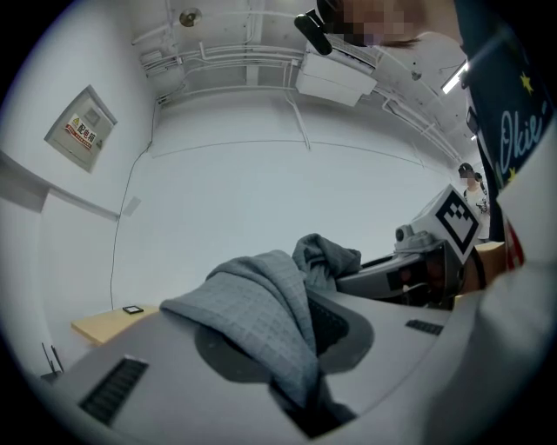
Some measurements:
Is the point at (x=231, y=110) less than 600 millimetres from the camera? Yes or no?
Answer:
No.
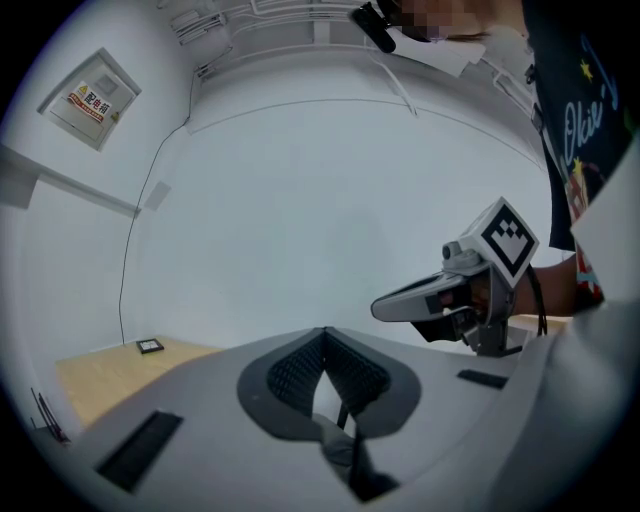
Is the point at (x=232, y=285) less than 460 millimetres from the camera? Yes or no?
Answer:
No.
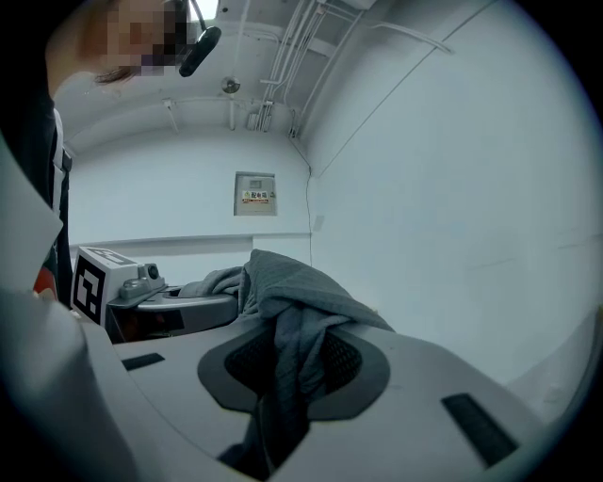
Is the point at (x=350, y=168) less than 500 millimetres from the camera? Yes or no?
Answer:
No.
